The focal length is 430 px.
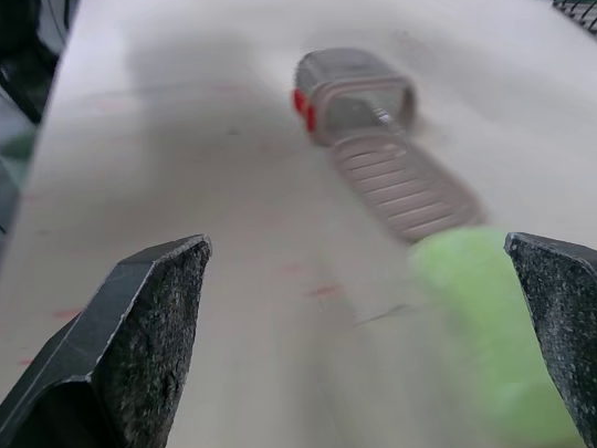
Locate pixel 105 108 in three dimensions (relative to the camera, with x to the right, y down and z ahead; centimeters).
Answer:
(-14.8, -8.8, 33.7)

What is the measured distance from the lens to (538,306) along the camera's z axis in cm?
8.7

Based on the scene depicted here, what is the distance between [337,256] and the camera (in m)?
0.205

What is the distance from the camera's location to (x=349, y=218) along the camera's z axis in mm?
229

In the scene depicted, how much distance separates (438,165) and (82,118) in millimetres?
257

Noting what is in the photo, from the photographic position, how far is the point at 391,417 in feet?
0.466

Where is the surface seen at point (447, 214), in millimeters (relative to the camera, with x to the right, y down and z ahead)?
(80, -5, 230)

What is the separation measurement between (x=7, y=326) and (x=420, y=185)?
20.6 centimetres

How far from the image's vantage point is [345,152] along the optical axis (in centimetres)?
26.6

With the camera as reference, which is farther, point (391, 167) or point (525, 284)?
point (391, 167)

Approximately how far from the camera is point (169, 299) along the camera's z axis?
0.079m

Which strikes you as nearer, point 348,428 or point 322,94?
point 348,428

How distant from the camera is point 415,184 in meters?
0.240

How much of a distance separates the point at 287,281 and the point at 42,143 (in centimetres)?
21.6

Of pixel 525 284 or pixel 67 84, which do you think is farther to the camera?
pixel 67 84

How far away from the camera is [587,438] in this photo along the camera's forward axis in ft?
0.231

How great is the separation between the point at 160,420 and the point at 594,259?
79 mm

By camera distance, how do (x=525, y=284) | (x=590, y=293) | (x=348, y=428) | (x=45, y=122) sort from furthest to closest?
(x=45, y=122)
(x=348, y=428)
(x=525, y=284)
(x=590, y=293)

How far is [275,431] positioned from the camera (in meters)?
0.137

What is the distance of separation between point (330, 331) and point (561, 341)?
0.333 feet

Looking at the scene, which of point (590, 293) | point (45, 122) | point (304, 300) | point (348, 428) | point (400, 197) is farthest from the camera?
point (45, 122)

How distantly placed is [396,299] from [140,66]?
33.8 cm

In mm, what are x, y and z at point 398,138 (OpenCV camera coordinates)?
(62, -53, 264)
